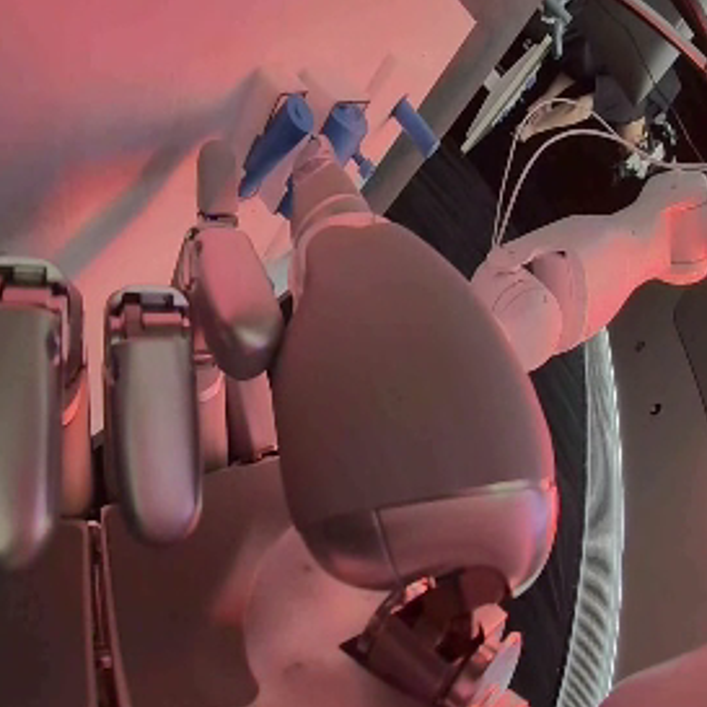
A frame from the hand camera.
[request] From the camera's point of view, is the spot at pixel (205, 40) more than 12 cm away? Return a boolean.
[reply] false
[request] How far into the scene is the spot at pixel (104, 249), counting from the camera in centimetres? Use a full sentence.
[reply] The spot at pixel (104, 249) is at a depth of 11.5 cm.
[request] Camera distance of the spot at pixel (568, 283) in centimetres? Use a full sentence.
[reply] The range from the camera to the spot at pixel (568, 283) is 33.2 cm.
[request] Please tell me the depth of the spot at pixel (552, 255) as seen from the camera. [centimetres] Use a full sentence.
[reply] From the lens, the spot at pixel (552, 255) is about 33.4 cm away.
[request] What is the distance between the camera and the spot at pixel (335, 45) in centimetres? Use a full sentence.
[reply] The spot at pixel (335, 45) sits 13.5 cm from the camera.
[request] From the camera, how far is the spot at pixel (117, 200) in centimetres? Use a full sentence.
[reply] The spot at pixel (117, 200) sits 10.1 cm from the camera.
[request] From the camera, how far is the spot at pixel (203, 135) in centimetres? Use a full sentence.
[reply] In camera coordinates, the spot at pixel (203, 135) has a depth of 11.4 cm.
